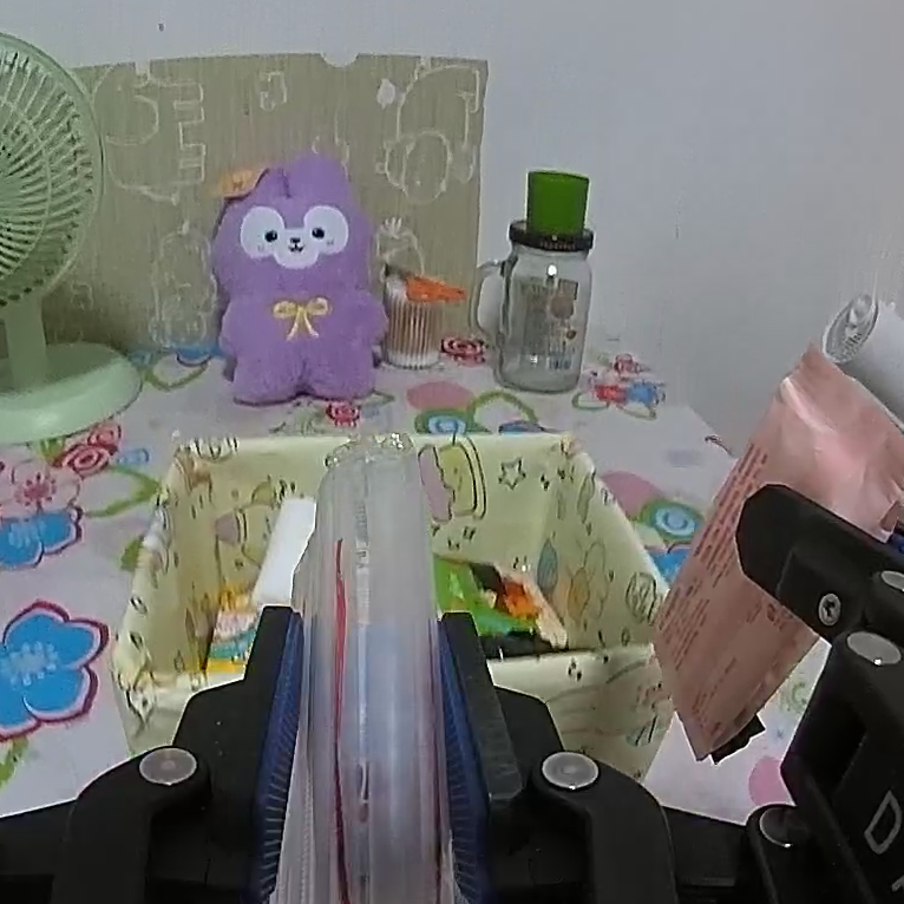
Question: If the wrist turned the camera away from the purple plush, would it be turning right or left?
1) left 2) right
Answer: 2

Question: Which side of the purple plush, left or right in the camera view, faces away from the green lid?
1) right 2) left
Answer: 2

